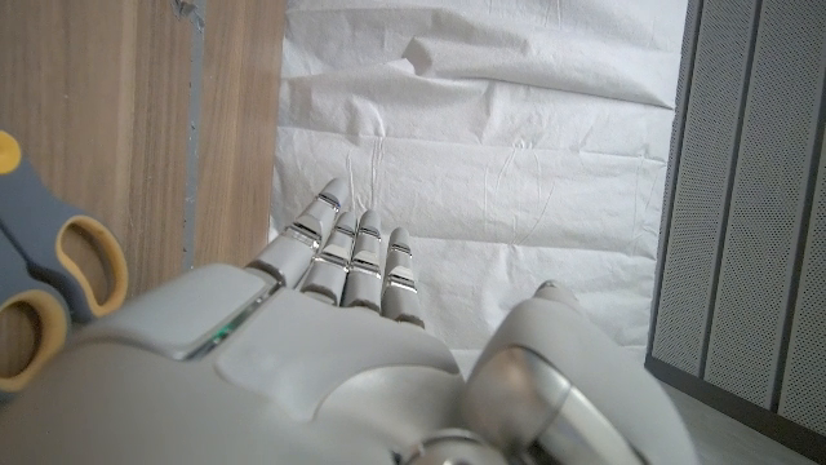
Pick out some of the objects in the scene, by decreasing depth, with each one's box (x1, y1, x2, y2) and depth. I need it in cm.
black perforated metal panel: [652, 0, 756, 376]; 115.2 cm
white fabric sheet: [272, 0, 685, 362]; 60.9 cm

